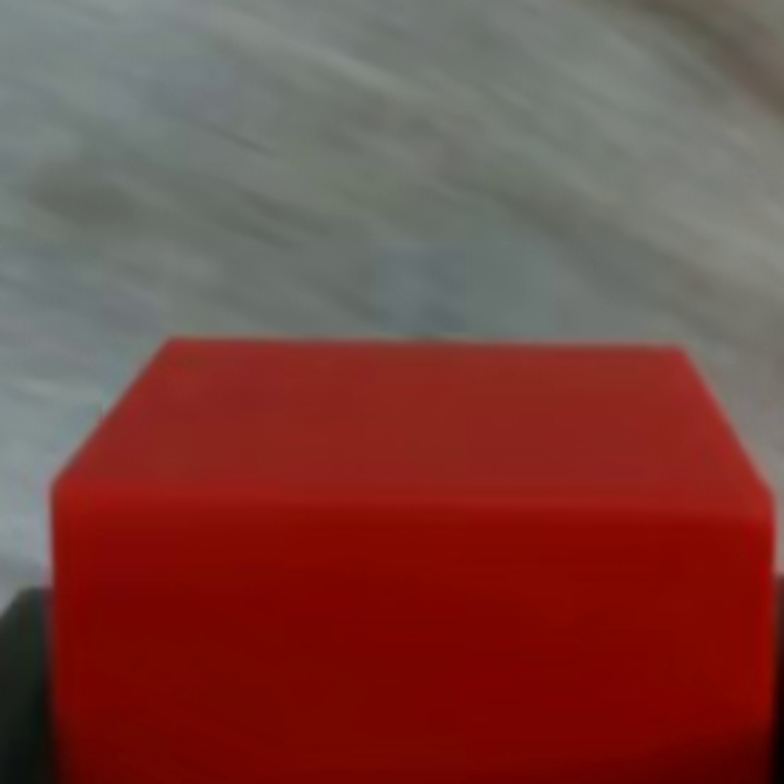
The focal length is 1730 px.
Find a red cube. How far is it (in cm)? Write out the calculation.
Pixel: (407, 609)
Endpoints: (52, 609), (774, 609)
Apparent size = 774 - 52 = 722 px
Actual size ≈ 3.9 cm
Depth = focal length × actual size / apparent size = 1730 × 3.9 / 722 = 9.3 cm
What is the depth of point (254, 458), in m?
0.101
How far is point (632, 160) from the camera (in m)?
0.235
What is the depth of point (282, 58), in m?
0.231
